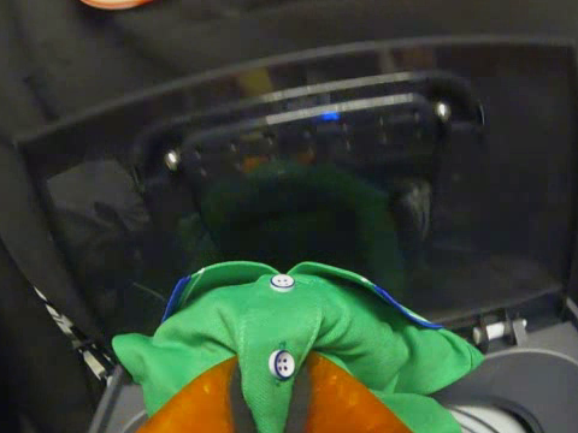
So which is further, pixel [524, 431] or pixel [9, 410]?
Pixel [9, 410]
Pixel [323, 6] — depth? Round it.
About 47 cm
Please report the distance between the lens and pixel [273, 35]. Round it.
About 50 cm
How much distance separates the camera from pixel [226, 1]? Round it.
About 47 cm
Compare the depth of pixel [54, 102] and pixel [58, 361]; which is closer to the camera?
Pixel [54, 102]
